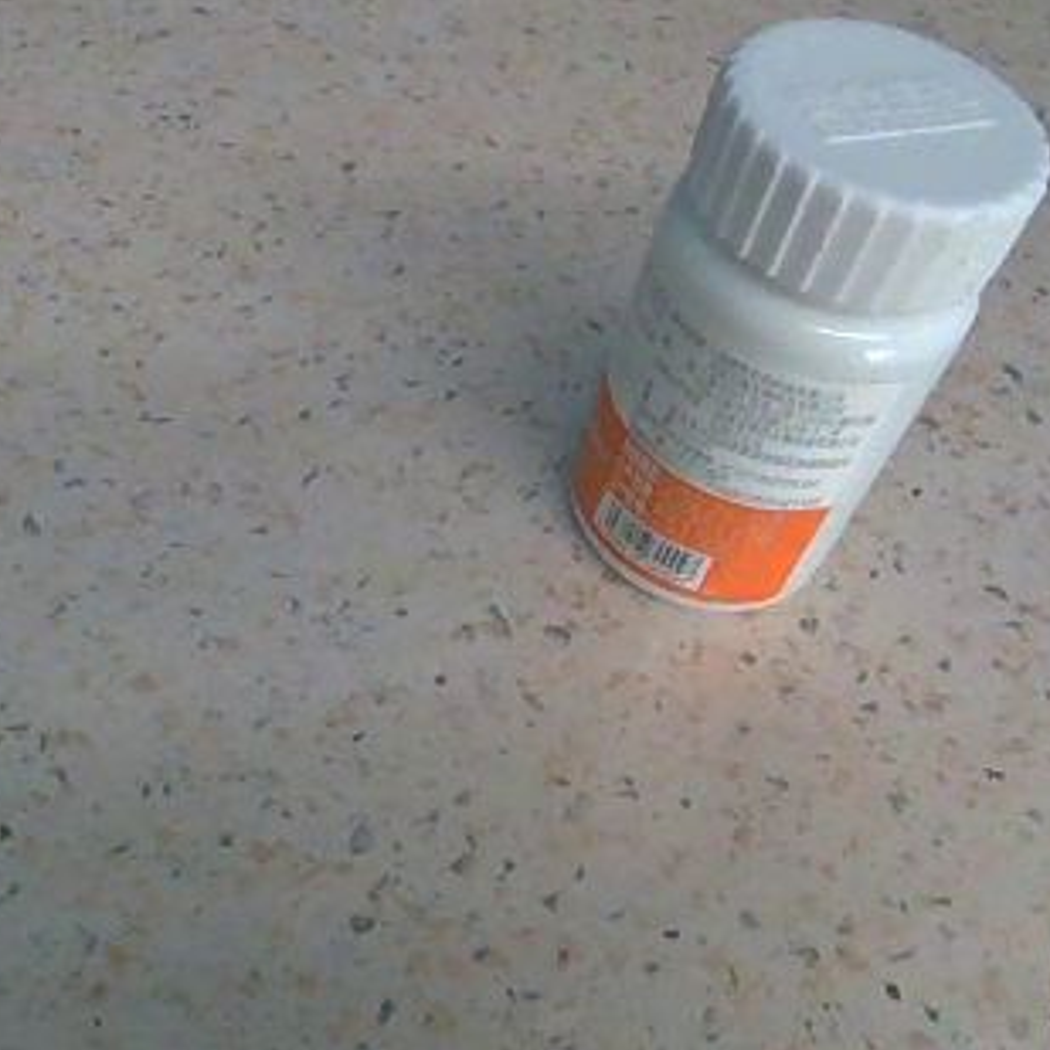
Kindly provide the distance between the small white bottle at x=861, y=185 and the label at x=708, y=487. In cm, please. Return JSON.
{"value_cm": 5.2}

